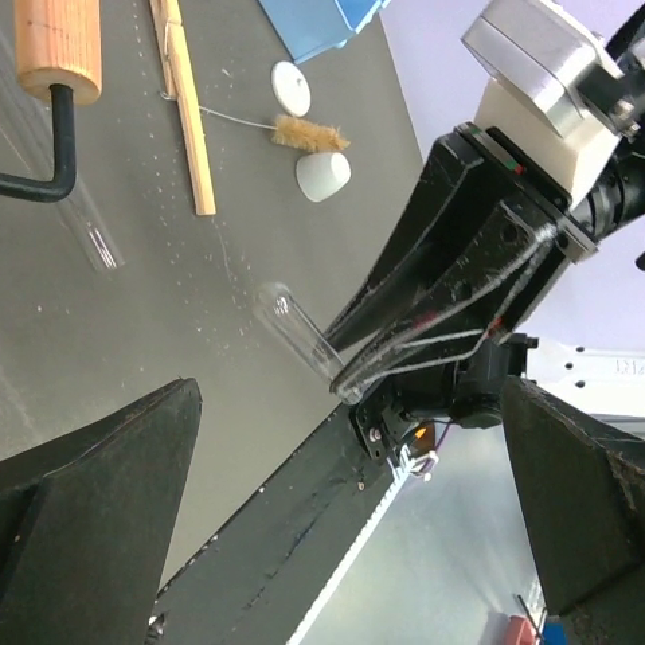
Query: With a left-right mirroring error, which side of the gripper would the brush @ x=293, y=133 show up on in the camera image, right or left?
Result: right
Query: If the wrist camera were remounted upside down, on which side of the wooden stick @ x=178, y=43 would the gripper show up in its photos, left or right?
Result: left
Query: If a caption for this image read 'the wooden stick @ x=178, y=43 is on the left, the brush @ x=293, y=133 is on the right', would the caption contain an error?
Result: no
